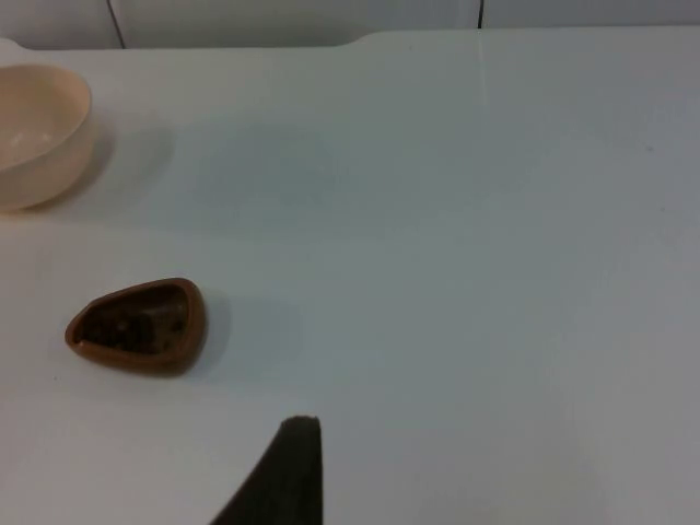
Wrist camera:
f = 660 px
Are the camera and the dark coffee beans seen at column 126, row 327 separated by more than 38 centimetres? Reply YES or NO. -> YES
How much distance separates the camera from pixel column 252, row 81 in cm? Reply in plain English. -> Estimated at 68.5 centimetres.
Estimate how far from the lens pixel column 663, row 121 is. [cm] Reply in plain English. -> Somewhere near 60.7 centimetres.
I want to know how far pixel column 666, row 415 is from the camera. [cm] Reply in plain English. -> Depth: 42.0 centimetres.
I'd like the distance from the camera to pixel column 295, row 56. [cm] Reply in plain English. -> Close to 71.3 centimetres.
